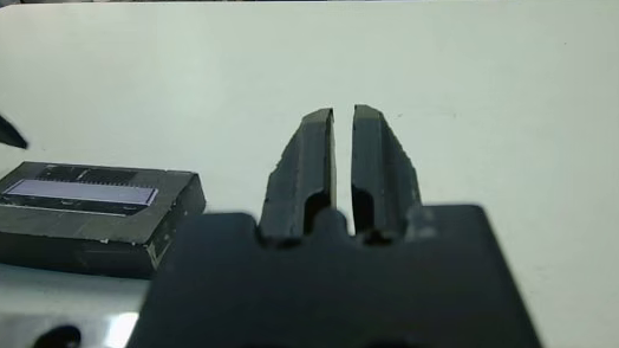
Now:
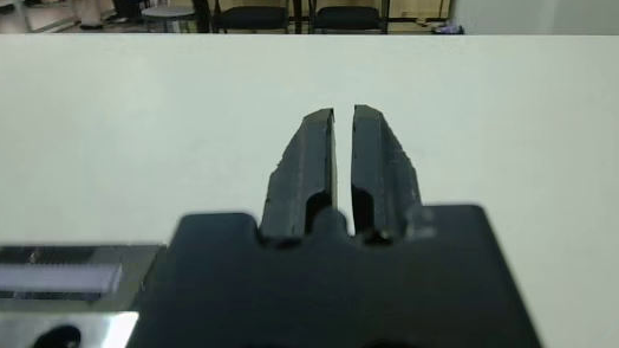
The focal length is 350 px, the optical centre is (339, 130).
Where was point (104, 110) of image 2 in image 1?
[153, 71]
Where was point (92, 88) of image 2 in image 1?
[144, 52]
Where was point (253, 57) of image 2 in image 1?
[291, 24]
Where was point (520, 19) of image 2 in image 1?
out of view
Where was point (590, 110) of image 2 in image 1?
out of view
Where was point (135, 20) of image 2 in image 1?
out of view
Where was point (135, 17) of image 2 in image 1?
out of view
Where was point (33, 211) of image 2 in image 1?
[91, 154]
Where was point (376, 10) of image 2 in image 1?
out of view
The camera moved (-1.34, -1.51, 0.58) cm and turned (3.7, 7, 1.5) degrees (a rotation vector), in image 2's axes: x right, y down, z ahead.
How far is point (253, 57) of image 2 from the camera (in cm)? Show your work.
Match in image 1: (291, 24)
Lens distortion: small
Corrected for the turn = (291, 24) rotated by (-3.7, -7, -1.5) degrees = (245, 48)
Disparity in y = 48 - 57 = -9 px, too small to triangulate
Depth by eye ≈ 53.4 cm
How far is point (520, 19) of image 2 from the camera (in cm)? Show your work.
Match in image 1: out of view, so can't triangulate
Depth by eye ≈ 245.5 cm
